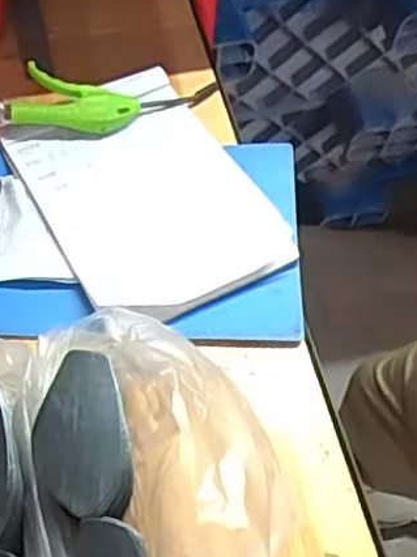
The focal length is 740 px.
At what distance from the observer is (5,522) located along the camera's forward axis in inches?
18.93

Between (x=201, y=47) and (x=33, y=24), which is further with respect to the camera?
(x=201, y=47)

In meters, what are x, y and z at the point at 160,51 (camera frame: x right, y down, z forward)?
(-0.060, -0.271, 0.923)

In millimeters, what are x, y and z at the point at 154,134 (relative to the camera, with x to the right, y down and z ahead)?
(-57, -149, 787)

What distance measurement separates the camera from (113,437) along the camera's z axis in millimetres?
521

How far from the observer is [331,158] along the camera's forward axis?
164.8 centimetres

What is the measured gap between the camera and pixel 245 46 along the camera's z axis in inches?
44.01

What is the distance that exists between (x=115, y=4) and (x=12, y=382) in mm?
482

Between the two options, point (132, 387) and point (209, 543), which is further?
point (132, 387)

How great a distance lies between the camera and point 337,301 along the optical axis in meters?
1.451

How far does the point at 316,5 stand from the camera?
1.253 metres

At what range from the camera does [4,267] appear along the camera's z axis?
2.225 ft

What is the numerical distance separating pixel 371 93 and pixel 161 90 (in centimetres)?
78.9

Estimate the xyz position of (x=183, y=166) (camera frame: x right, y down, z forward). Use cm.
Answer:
(-2.7, -11.3, 77.2)

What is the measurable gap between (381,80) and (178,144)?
0.811 meters

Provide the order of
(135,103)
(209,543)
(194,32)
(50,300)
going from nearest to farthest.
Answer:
(209,543)
(50,300)
(135,103)
(194,32)

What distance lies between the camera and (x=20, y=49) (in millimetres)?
838

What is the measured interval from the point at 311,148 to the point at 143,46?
74.1 cm

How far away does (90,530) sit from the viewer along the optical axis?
48.2cm

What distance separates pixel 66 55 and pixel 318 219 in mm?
882

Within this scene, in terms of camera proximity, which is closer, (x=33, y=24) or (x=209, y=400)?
(x=209, y=400)

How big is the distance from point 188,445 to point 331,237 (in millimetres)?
1160

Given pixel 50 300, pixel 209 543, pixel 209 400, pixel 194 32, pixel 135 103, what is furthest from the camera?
pixel 194 32
